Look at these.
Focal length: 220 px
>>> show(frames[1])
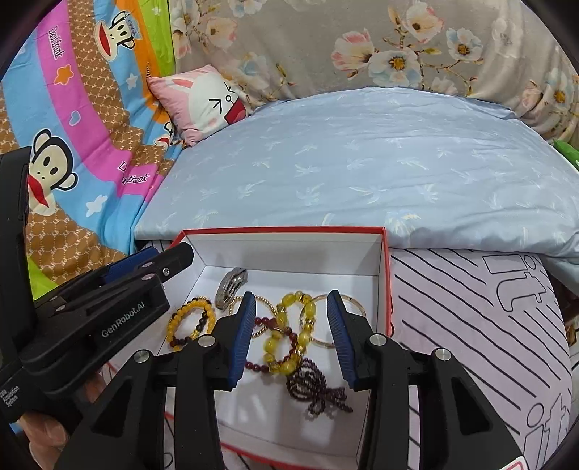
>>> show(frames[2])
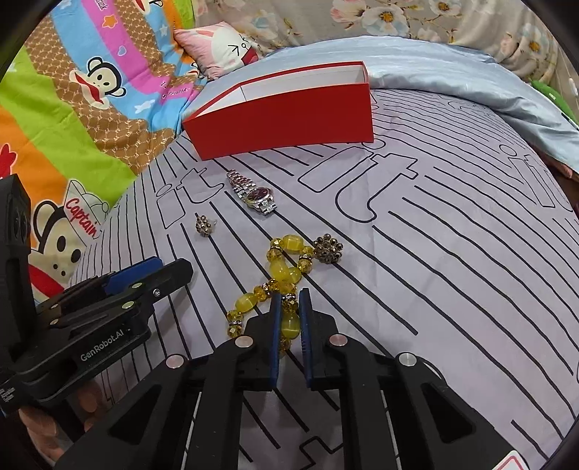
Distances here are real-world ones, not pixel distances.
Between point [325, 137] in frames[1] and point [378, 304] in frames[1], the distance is 15.1 inches.
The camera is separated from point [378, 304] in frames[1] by 7.5 inches.
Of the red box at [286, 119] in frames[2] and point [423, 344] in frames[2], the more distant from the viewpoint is the red box at [286, 119] in frames[2].
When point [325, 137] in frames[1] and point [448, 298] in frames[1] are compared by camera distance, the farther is point [325, 137] in frames[1].
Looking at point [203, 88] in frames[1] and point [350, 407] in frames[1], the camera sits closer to point [350, 407] in frames[1].
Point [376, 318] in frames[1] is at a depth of 7.3 inches.
